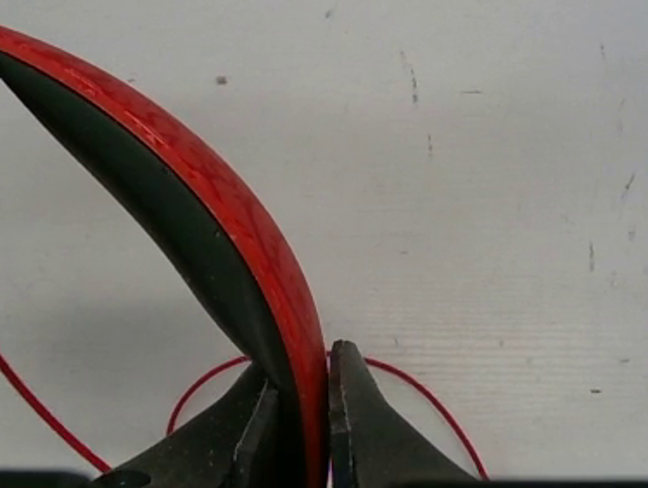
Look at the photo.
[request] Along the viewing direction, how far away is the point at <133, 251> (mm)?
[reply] 383 millimeters
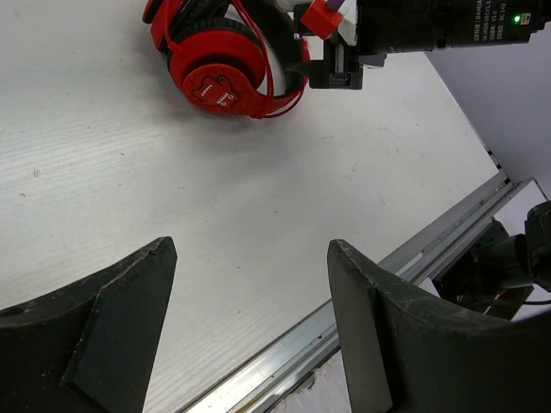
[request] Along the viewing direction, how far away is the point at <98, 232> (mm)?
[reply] 277 millimeters
